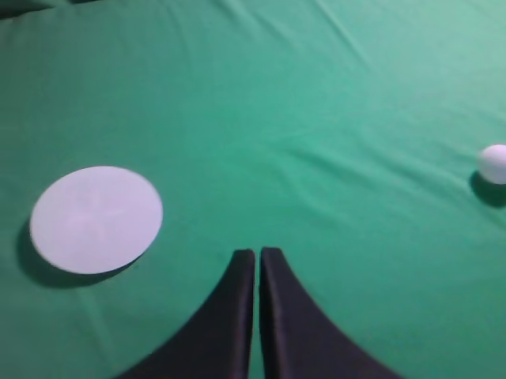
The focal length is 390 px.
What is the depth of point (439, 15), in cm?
58.7
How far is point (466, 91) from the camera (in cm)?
48.8
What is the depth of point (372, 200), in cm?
39.5
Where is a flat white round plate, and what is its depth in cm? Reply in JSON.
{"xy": [96, 218], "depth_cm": 38.0}
